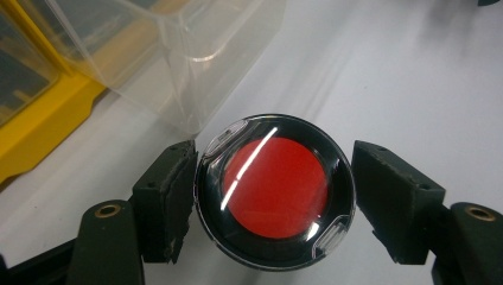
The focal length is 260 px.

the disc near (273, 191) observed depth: 8.5cm
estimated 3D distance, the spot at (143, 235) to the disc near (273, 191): 4.1cm
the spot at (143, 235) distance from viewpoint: 6.8cm
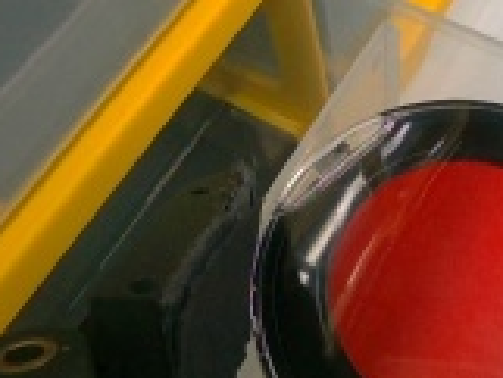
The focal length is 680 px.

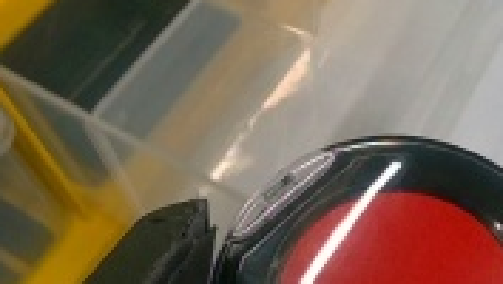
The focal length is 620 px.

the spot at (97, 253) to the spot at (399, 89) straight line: 15.3cm
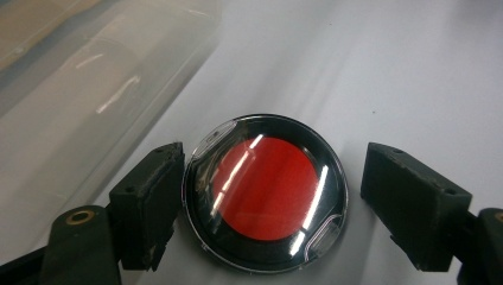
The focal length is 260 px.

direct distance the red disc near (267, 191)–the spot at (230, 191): 1.2cm
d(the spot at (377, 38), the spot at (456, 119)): 6.2cm
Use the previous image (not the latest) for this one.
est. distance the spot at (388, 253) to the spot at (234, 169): 18.7cm
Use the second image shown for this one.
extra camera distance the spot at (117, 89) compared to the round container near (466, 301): 6.5cm
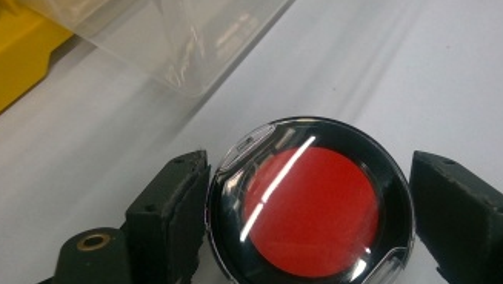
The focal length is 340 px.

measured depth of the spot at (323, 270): 7.7cm
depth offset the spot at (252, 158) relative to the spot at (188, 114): -6.7cm
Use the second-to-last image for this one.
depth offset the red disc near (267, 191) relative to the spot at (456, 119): -3.8cm
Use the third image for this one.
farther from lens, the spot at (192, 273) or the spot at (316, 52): the spot at (316, 52)
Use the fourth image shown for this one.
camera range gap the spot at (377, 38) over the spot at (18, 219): 4.9cm
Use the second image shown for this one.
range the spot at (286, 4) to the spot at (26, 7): 8.6cm
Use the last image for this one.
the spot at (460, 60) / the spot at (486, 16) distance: 4.5cm
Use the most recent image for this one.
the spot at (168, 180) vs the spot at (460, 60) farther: the spot at (460, 60)
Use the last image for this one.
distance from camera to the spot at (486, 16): 19.1cm
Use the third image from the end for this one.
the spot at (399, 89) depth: 28.9cm
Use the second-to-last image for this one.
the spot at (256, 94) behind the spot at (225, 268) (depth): 5.1cm
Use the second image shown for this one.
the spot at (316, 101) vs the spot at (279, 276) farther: the spot at (316, 101)
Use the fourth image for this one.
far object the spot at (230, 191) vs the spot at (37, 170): the spot at (37, 170)
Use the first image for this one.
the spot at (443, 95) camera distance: 20.9cm
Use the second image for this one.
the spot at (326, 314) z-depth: 8.6cm
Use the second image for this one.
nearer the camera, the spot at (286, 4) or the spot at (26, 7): the spot at (26, 7)
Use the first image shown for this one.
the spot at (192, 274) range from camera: 14.0cm
